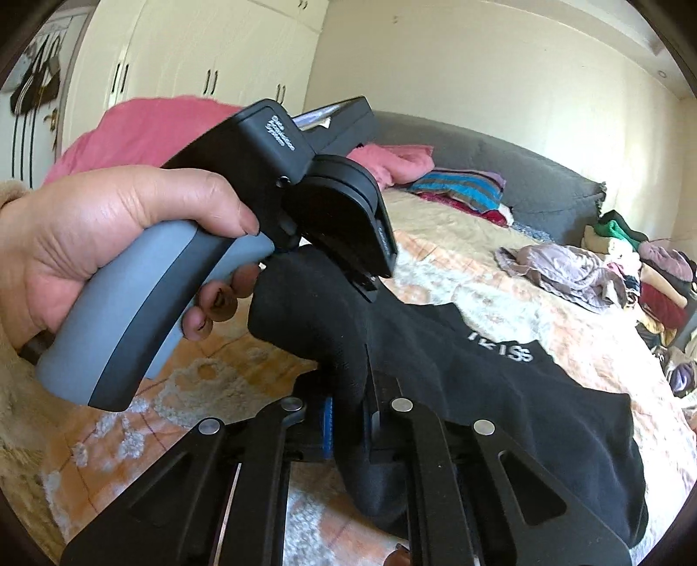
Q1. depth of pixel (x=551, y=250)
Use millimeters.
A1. About 606 millimeters

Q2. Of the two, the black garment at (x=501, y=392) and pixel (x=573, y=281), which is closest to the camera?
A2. The black garment at (x=501, y=392)

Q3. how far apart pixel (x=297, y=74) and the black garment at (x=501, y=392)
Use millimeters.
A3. About 2990 millimeters

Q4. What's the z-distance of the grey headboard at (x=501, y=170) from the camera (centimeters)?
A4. About 154.8 centimeters

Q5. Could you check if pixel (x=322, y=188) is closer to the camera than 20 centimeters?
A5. Yep

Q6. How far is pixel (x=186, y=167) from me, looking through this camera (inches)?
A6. About 3.2 inches

